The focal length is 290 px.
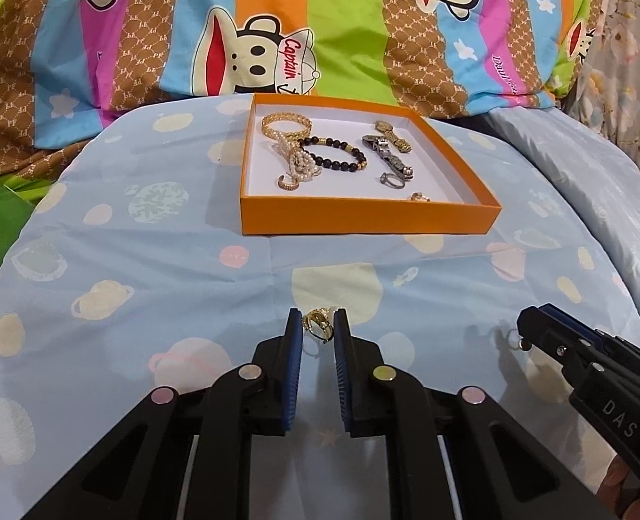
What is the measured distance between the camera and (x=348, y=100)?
1.052 feet

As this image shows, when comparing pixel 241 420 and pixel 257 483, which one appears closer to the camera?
pixel 241 420

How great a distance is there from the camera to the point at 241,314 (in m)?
0.156

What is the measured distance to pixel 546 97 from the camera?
57.3cm

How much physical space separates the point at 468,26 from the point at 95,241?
0.783 meters

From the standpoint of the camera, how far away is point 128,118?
0.301 m

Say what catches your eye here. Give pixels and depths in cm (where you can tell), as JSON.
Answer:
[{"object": "pale blue quilt", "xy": [624, 199]}, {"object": "metal watch", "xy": [384, 150], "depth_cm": 28.7}, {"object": "orange tray", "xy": [364, 217], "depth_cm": 19.4}, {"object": "black bead bracelet", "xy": [336, 154]}, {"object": "striped cartoon-monkey blanket", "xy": [317, 16], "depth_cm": 37.1}, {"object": "gold earring", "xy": [317, 324], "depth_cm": 15.9}]

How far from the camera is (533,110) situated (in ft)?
1.748

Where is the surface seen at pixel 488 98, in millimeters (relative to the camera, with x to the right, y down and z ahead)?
(342, -318, 444)

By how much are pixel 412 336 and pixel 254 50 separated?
45.2 centimetres

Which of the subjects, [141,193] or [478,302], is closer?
[478,302]

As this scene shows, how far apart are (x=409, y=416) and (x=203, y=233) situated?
17.2 cm

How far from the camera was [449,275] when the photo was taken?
0.192 m

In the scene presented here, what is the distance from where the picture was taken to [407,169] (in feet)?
0.849

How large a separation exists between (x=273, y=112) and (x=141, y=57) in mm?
306

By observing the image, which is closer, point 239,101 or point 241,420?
point 241,420

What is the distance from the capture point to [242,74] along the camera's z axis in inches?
14.76

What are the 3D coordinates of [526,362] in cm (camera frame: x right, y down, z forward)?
(14.0, 7.2, 15.2)
